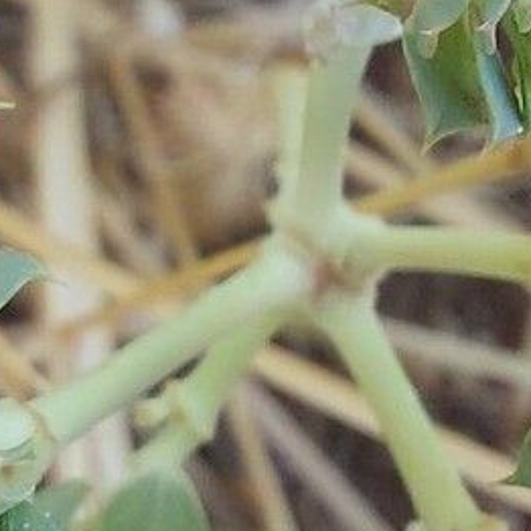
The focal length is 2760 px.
[INFO] the green stem at [175, 343] length estimate: 2.4cm.
[INFO] the green stem at [175, 343]_width: 0.4cm.
